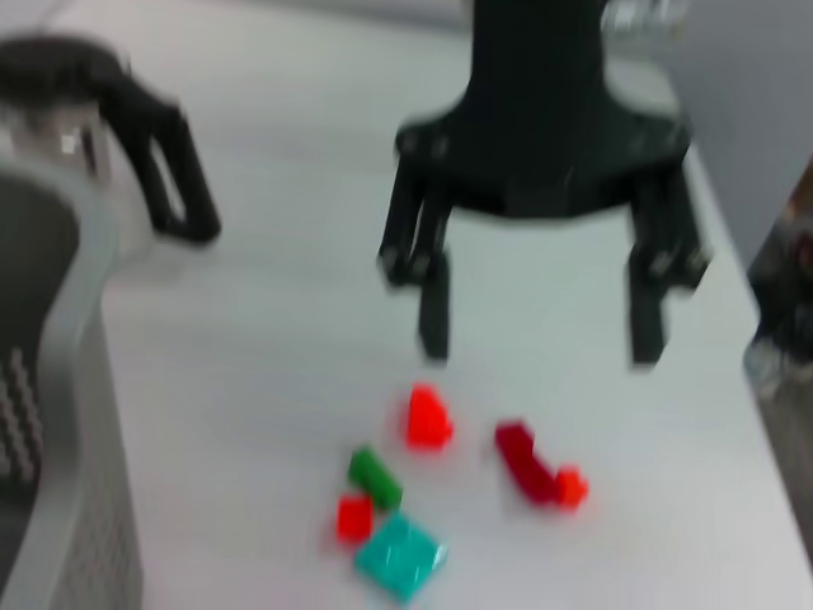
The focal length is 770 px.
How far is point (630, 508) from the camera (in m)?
0.393
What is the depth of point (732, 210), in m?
0.892
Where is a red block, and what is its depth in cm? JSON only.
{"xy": [353, 524], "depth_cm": 35.6}
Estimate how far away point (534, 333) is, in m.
0.475
